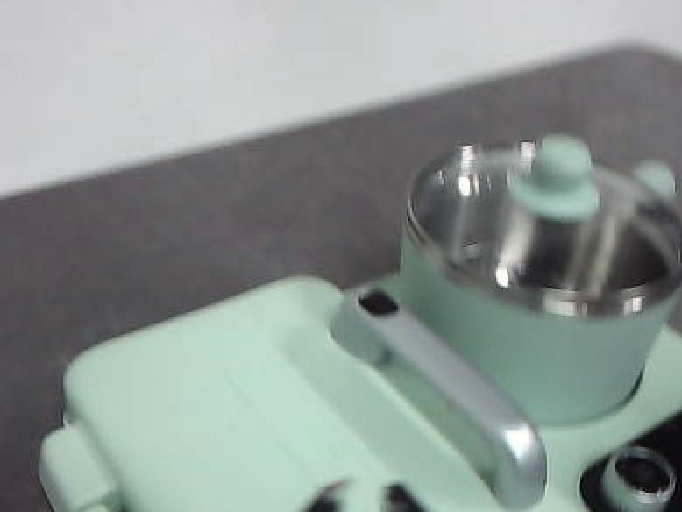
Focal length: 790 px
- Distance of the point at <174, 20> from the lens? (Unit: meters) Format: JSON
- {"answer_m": 0.71}
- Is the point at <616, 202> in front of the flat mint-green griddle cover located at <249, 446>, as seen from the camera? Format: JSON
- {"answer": false}
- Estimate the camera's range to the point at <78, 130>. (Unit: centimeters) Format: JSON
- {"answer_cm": 71}
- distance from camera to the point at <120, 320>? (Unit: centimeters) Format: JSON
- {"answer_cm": 57}
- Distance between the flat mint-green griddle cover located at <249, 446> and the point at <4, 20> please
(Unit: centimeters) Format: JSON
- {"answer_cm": 43}
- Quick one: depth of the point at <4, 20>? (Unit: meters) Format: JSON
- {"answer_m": 0.63}
